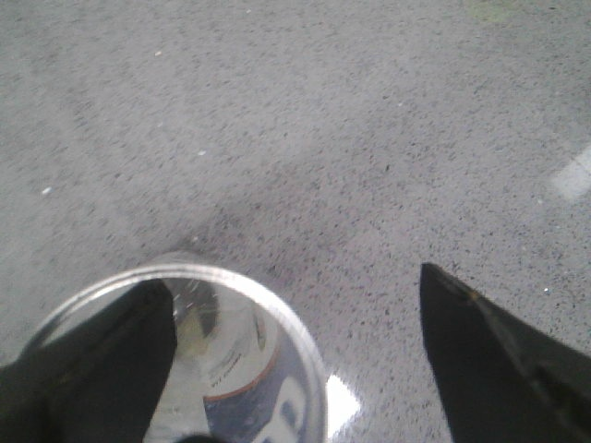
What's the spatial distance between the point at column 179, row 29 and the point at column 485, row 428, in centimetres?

About 38.8 centimetres.

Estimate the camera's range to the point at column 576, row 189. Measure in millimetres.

About 399 millimetres.

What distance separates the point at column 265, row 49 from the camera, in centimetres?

About 40.0 centimetres.

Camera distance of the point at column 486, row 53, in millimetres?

About 437 millimetres.

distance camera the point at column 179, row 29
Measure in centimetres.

About 39.4 centimetres.

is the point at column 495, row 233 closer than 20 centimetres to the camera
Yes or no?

No.

